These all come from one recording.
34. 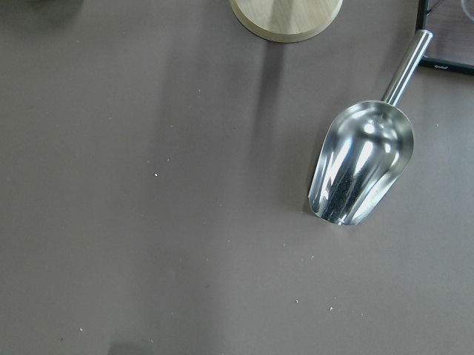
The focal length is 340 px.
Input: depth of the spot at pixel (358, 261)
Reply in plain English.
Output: The camera sees the spot at pixel (358, 261) at a depth of 40.9 cm.
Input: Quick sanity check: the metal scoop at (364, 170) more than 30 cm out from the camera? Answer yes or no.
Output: Yes.
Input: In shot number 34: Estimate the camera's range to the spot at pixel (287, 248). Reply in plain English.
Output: Measured from the camera, the spot at pixel (287, 248) is 41.0 cm away.
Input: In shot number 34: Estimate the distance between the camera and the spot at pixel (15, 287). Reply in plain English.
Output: The spot at pixel (15, 287) lies at roughly 40.1 cm from the camera.
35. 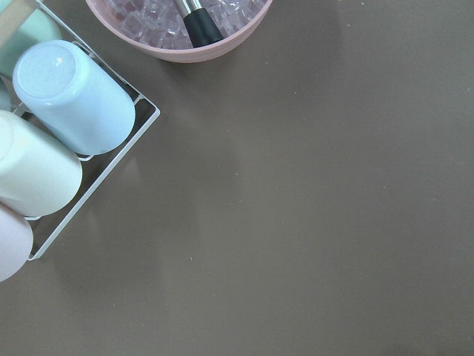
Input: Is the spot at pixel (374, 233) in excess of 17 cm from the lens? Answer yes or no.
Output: Yes.
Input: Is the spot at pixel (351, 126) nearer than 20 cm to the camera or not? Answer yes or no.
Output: No.
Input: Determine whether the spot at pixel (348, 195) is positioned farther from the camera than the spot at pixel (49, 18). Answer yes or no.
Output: Yes.
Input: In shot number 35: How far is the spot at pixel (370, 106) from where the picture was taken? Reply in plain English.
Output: The spot at pixel (370, 106) lies at roughly 40.4 cm from the camera.
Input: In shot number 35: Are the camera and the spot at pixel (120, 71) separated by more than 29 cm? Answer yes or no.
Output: Yes.
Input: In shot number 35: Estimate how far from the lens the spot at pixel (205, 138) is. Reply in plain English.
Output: The distance between the lens and the spot at pixel (205, 138) is 40.6 cm.
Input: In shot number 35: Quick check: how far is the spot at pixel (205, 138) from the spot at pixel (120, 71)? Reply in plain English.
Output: A straight line from the spot at pixel (205, 138) to the spot at pixel (120, 71) would be 13.0 cm long.
